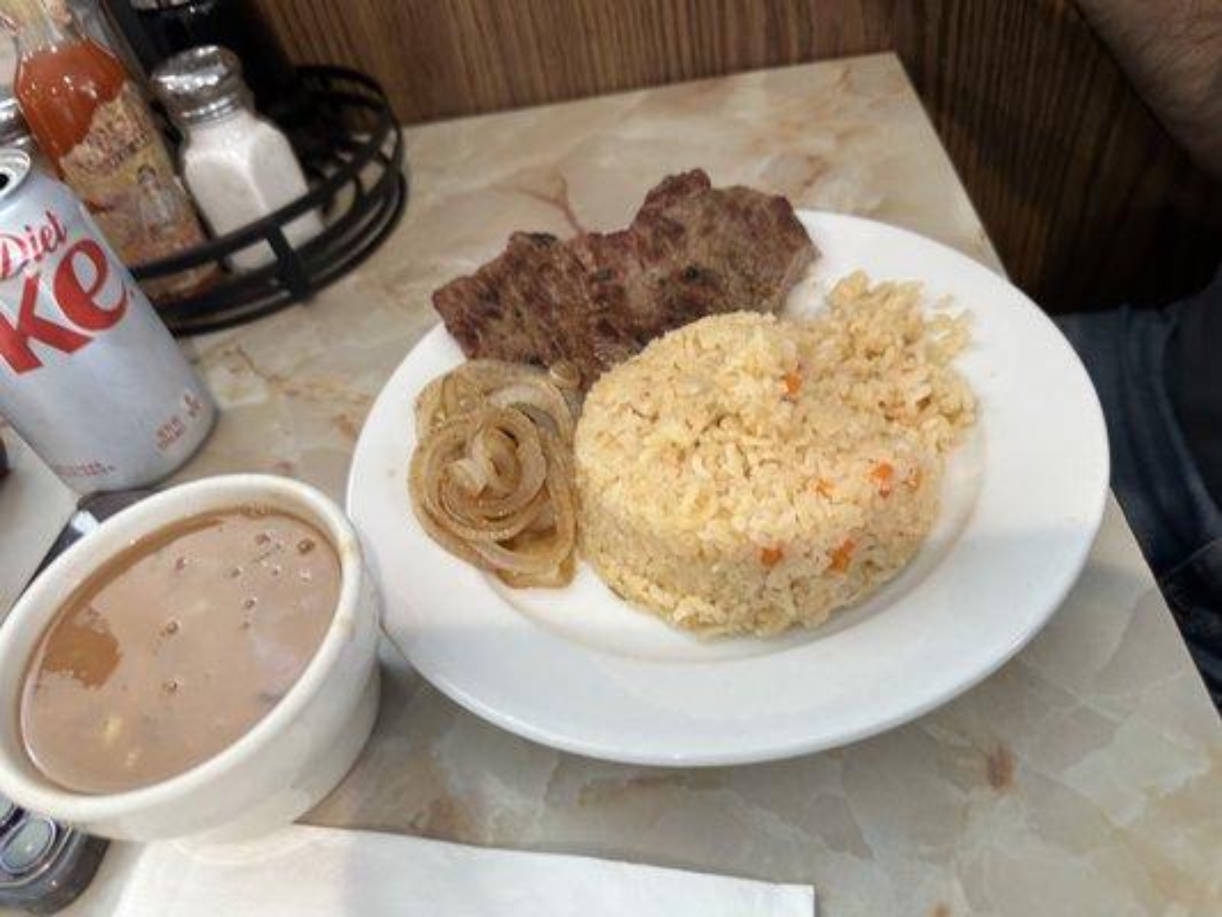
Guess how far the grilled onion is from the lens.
505 mm.

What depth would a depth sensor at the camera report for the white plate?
434 mm.

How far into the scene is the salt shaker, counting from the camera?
637 mm.

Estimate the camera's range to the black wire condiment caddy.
653 mm.

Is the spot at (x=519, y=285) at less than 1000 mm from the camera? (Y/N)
Y.

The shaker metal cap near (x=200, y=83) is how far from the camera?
615 mm.

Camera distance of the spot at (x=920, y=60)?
753 mm.

